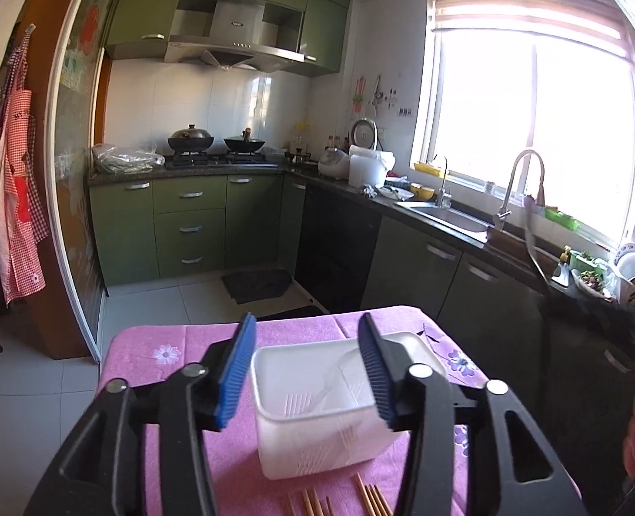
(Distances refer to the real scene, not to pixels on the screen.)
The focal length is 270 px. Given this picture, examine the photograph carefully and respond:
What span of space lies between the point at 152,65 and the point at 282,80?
1.126 metres

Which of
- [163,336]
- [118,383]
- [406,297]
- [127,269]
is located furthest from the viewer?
[127,269]

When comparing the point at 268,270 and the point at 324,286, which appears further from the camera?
the point at 268,270

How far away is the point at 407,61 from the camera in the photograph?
4.463 ft

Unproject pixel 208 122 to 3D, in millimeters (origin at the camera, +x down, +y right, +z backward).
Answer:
(-1044, -823, -1741)

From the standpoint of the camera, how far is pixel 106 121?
50.06 inches

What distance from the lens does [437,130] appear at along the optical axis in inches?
57.63

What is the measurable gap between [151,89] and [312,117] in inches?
54.18

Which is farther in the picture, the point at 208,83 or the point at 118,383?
the point at 208,83

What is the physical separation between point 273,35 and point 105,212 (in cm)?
189.9

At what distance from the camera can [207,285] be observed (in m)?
1.748

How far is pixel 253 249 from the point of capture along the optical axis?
1.878 meters

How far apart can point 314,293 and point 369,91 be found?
150.7cm

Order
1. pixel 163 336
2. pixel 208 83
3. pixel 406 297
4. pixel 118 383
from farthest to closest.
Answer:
pixel 208 83
pixel 406 297
pixel 163 336
pixel 118 383

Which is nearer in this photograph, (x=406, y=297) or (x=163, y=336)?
(x=163, y=336)

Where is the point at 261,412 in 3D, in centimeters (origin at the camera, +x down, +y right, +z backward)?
(8.9, -3.1, -13.4)

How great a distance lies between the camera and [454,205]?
4.420 ft

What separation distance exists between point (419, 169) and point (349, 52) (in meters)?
1.159

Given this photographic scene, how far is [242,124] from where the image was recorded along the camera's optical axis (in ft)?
6.295

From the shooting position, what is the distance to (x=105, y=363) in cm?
27.5

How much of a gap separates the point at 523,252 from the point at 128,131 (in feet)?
7.621

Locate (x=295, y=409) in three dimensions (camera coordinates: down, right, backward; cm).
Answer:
(13.2, -1.8, -20.5)

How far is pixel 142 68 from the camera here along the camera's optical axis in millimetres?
1248
